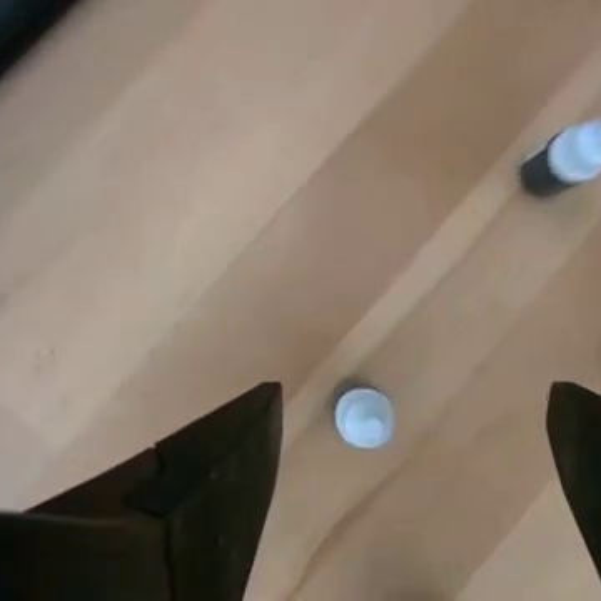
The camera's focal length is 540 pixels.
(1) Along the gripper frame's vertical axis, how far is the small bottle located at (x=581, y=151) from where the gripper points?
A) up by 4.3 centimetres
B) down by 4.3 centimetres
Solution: A) up by 4.3 centimetres
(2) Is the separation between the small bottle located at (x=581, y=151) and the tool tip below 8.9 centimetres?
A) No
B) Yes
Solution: A) No
